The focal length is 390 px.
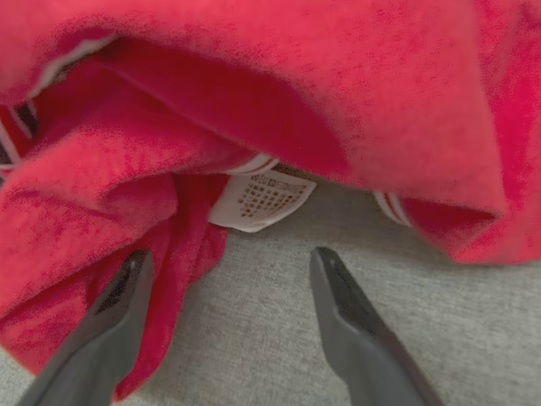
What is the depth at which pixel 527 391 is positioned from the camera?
9.2 cm

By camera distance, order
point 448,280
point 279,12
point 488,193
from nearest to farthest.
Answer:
point 279,12 < point 488,193 < point 448,280

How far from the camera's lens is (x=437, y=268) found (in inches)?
4.34

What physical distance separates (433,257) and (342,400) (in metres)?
0.05

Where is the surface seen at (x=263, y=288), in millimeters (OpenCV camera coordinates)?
(-2, 27, 122)

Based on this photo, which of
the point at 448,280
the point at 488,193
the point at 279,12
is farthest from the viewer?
the point at 448,280

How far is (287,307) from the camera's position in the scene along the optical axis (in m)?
0.12

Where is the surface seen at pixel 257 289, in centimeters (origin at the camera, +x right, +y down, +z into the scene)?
(-0.4, 2.8, 12.3)

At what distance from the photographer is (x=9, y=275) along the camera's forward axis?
73mm

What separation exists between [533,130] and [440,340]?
0.05 metres

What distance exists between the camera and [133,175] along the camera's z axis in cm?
7.2

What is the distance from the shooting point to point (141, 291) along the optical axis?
8.7 cm

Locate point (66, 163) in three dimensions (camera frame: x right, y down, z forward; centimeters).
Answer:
(-3.8, -0.7, 6.9)

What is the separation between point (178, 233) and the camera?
4.43 inches

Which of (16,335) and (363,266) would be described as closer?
(16,335)

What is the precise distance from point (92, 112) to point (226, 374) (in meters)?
0.08

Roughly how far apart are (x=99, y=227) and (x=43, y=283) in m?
0.02

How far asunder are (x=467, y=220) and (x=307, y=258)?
0.05 meters

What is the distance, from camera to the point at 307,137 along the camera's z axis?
0.07m

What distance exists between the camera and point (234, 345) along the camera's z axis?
0.382 ft

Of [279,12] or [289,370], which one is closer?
[279,12]

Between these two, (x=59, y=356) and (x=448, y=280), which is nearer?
(x=59, y=356)
